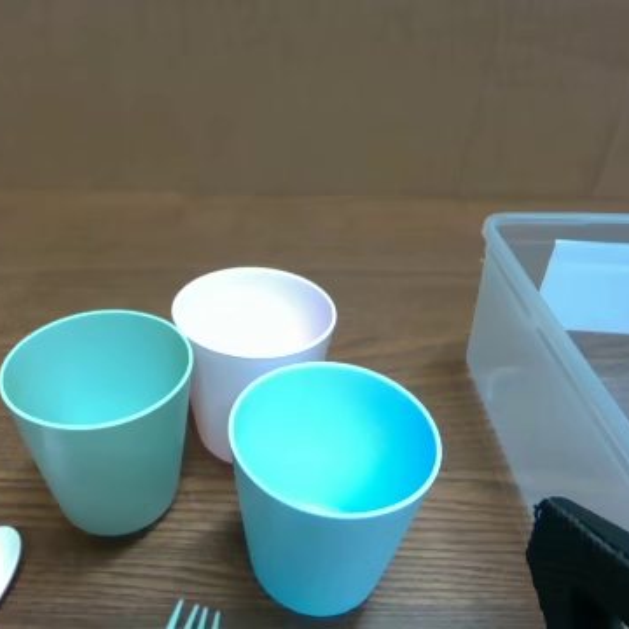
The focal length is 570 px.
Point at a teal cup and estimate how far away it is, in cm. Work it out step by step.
Location: (93, 374)
Endpoints: (68, 316), (165, 510)
Apparent size = sqrt((165 - 68)^2 + (510 - 316)^2) = 217 px
Physical size ≈ 10.0 cm
Depth = focal length * physical size / apparent size = 570 * 10.0 / 217 = 26.3 cm
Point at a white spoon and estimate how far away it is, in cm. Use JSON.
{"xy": [0, 540], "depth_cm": 25.2}
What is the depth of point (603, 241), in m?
0.330
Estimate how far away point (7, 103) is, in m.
0.536
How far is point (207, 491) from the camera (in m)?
0.285
